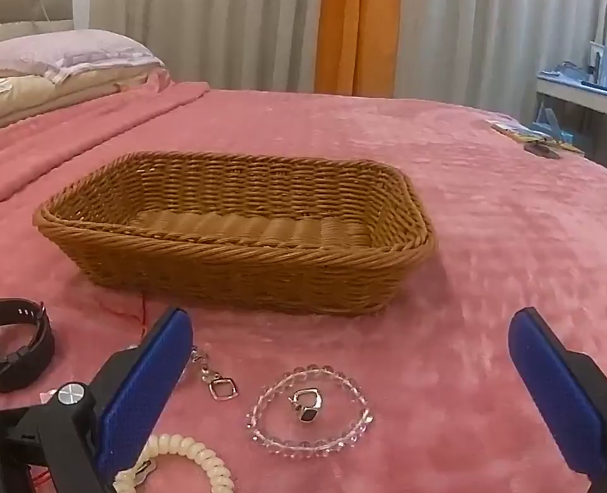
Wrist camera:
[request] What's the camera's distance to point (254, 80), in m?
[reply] 1.903m
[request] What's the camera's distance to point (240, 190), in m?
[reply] 0.385m
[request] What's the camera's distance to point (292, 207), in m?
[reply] 0.381m
